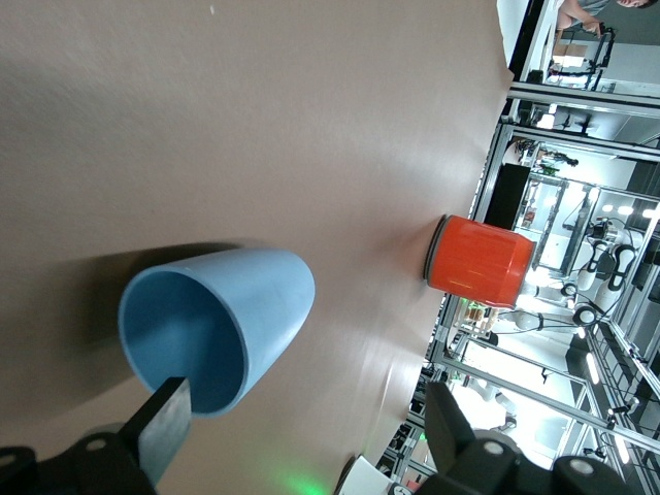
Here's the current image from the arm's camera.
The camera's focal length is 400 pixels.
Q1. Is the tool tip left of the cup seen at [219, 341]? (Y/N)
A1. N

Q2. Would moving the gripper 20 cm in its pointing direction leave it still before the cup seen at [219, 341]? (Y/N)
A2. N

